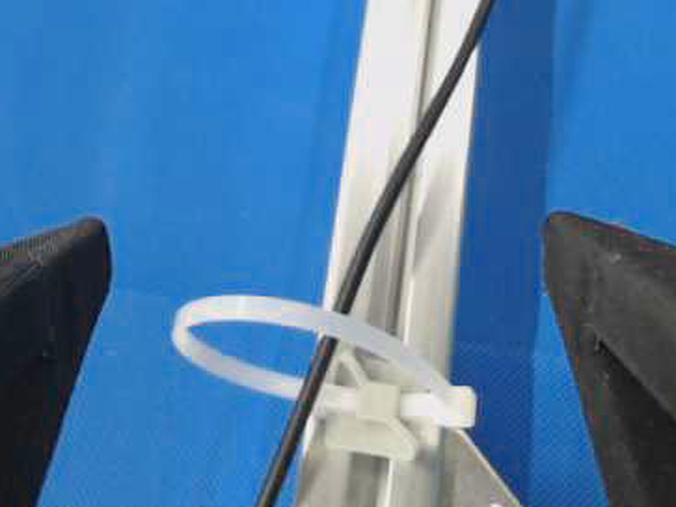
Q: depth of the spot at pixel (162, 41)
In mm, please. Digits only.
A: 330
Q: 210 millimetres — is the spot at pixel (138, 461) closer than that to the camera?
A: no
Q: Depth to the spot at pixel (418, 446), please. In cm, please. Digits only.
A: 25.5
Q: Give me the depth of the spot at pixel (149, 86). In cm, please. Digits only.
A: 32.4
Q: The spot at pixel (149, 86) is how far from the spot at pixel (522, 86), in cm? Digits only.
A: 10.0
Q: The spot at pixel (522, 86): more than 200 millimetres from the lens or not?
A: yes
